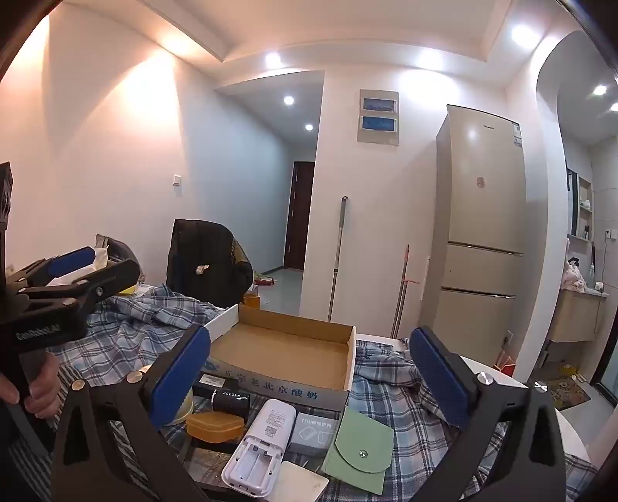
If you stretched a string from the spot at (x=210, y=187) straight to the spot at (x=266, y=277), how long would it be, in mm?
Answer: It comes to 1786 millimetres.
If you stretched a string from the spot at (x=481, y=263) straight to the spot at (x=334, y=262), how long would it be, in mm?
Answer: It comes to 1053 millimetres.
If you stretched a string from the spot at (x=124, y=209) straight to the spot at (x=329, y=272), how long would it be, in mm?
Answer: It comes to 1694 millimetres.
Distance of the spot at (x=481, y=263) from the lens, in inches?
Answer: About 40.8 inches from the camera.
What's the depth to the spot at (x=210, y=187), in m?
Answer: I'd say 2.391 metres.
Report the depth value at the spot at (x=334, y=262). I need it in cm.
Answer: Roughly 178.5 centimetres from the viewpoint.
